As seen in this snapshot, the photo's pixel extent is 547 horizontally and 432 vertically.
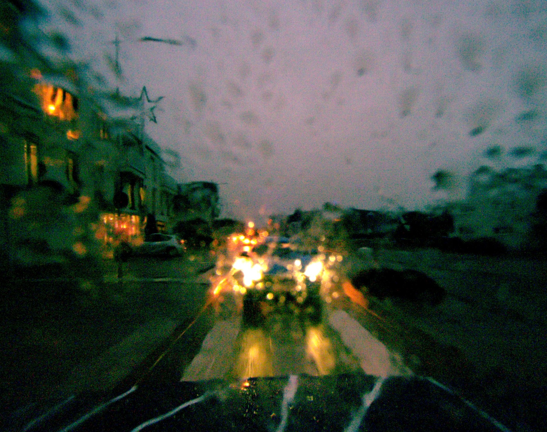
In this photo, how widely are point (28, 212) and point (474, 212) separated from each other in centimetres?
4053

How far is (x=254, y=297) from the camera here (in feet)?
17.5

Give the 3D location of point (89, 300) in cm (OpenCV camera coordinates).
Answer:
(-451, 211, 678)

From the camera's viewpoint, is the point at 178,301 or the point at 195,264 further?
the point at 195,264

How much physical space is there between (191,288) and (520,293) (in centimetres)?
916

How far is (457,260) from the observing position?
44.6 ft

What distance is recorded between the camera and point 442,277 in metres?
9.12

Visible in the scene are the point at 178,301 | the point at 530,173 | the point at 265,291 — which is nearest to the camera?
the point at 265,291

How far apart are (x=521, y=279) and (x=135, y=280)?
1296cm

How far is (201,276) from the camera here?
10.5 metres

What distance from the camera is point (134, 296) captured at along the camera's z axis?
280 inches

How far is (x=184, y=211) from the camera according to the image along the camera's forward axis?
4461 centimetres

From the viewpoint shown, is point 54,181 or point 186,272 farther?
point 54,181

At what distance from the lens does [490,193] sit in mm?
29612

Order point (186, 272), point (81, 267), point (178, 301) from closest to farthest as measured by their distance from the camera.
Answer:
point (178, 301) → point (186, 272) → point (81, 267)

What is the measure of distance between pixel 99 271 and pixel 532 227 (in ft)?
119

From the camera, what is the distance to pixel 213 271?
11.8 meters

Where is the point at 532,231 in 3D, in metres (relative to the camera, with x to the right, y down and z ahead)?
(26.56, 1.59, 25.16)

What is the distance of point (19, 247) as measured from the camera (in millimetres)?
11618

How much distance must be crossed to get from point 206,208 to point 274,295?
41.5m

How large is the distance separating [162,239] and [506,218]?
1275 inches

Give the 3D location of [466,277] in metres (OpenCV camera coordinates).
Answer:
(7.09, 2.22, 9.01)

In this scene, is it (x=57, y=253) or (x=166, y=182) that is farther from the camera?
(x=166, y=182)
